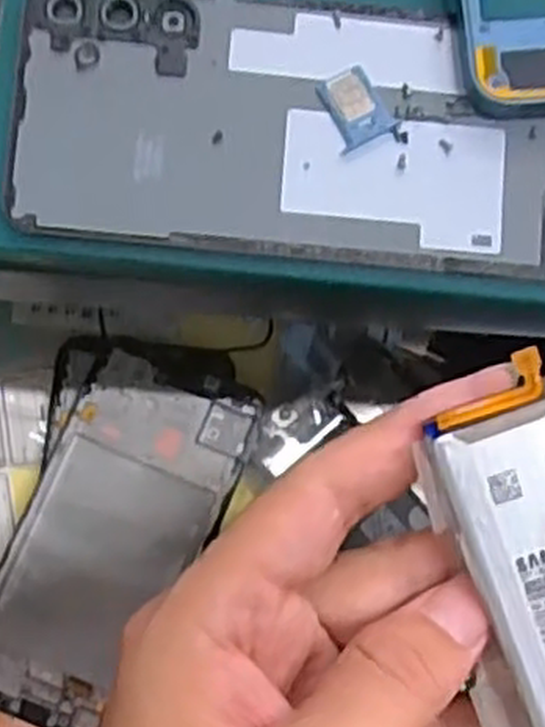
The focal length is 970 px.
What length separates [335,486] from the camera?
213 millimetres

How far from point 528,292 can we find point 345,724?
13.4 cm

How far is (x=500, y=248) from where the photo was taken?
264mm

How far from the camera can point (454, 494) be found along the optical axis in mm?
210

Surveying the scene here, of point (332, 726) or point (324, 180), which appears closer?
point (332, 726)

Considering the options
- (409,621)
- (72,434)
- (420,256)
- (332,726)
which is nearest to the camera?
(332,726)

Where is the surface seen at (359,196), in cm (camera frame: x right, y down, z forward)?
(2.3, -4.4, 26.5)

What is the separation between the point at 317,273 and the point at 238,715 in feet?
0.399

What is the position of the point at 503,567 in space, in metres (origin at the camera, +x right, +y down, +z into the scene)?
(0.051, 0.045, 0.208)

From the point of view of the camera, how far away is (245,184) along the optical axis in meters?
0.264

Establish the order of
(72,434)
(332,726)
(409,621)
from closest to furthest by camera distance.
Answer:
(332,726) < (409,621) < (72,434)

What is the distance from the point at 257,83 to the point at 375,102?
0.032 metres

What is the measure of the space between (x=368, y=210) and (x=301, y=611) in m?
0.111

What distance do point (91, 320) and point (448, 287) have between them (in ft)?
0.637

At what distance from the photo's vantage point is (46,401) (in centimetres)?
41.3

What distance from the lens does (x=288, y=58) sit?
27.1cm

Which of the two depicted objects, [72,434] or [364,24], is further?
[72,434]

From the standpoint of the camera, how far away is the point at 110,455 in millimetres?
391

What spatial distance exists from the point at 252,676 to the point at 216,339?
9.09 inches

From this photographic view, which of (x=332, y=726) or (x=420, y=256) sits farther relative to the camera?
(x=420, y=256)

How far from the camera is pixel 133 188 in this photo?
0.262 m

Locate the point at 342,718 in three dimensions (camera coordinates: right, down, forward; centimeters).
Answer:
(1.4, 6.9, 18.2)

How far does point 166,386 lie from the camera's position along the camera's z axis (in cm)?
39.8
